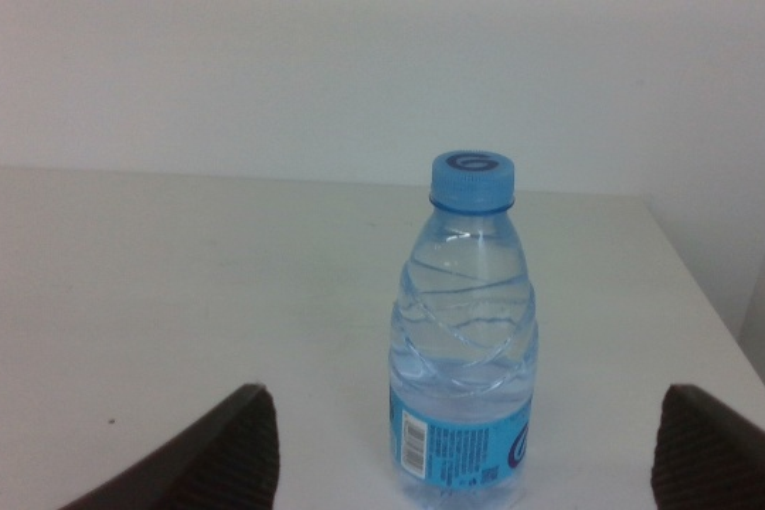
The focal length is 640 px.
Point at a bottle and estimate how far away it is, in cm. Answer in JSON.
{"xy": [463, 330], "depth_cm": 24.2}
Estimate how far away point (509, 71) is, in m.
0.594
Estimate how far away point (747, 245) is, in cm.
67.8
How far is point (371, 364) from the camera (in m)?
0.387
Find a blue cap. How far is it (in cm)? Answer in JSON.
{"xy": [471, 172], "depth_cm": 22.9}
